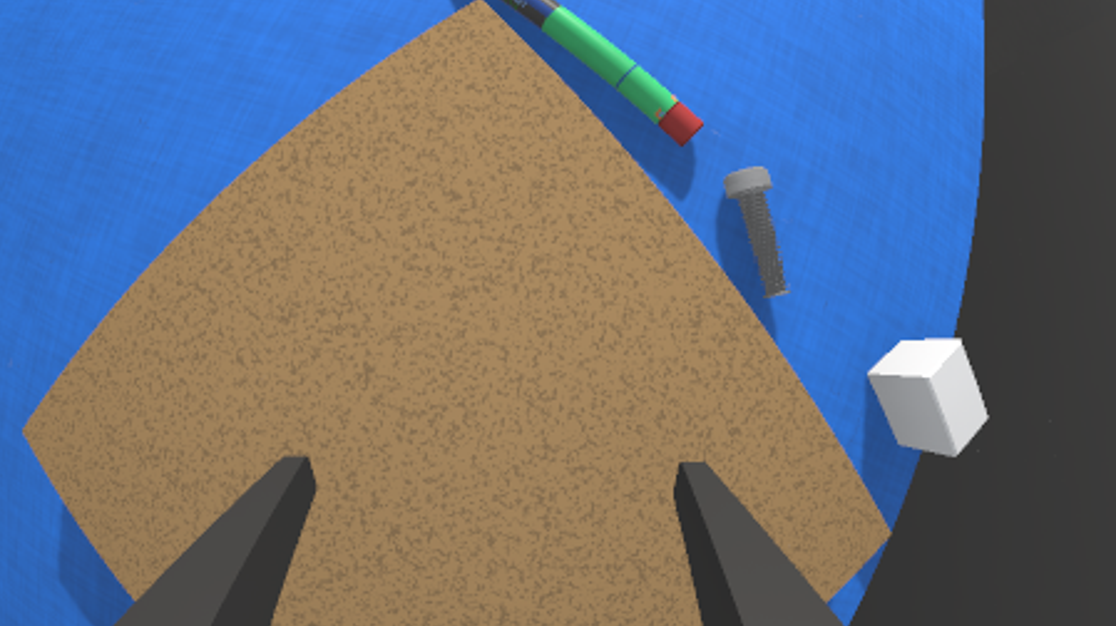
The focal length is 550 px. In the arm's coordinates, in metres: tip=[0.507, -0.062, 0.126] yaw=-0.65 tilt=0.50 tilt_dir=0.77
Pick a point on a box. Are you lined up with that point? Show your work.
Box: at (453, 433)
Spot straight below the gripper: (489, 456)
Error right in the picture ≈ -0.010 m
Error up in the picture ≈ 0.007 m
Picture right, in the arm's axes = (cos(yaw), sin(yaw)) = (cos(-0.65), sin(-0.65)) = (0.796, -0.605)
Picture up, in the arm's axes = (-sin(yaw), cos(yaw)) = (0.605, 0.796)
Move = error right · picture right + error up · picture up = -0.010 · (0.796, -0.605) + 0.007 · (0.605, 0.796) = (-0.004, 0.012) m
Goal = tip + move = (0.507, -0.062) + (-0.004, 0.012) = (0.503, -0.050) m
Distance to move = √((-0.004)² + 0.012²) = 0.013 m
Lined up (within 0.02 m)? 0.013 < 0.02, so yes
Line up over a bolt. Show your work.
Bolt: at (759, 224)
Spot straight below the gripper: (489, 456)
Error right in the picture ≈ 0.101 m
Error up in the picture ≈ 0.082 m
Picture right, in the arm's axes = (cos(yaw), sin(yaw)) = (cos(-0.65), sin(-0.65)) = (0.796, -0.605)
Picture up, in the arm's axes = (-sin(yaw), cos(yaw)) = (0.605, 0.796)
Move = error right · picture right + error up · picture up = 0.101 · (0.796, -0.605) + 0.082 · (0.605, 0.796) = (0.130, 0.004) m
Goal = tip + move = (0.507, -0.062) + (0.130, 0.004) = (0.637, -0.058) m
Distance to move = √(0.130² + 0.004²) = 0.130 m
Lined up already (within 0.02 m)? 0.130 ≥ 0.02, so no
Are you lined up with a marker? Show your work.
Marker: at (580, 43)
Spot straight below the gripper: (489, 456)
Error right in the picture ≈ 0.031 m
Error up in the picture ≈ 0.152 m
Picture right, in the arm's axes = (cos(yaw), sin(yaw)) = (cos(-0.65), sin(-0.65)) = (0.796, -0.605)
Picture up, in the arm's axes = (-sin(yaw), cos(yaw)) = (0.605, 0.796)
Move = error right · picture right + error up · picture up = 0.031 · (0.796, -0.605) + 0.152 · (0.605, 0.796) = (0.117, 0.102) m
Goal = tip + move = (0.507, -0.062) + (0.117, 0.102) = (0.624, 0.040) m
Distance to move = √(0.117² + 0.102²) = 0.155 m
Lined up (within 0.02 m)? 0.155 ≥ 0.02, so no
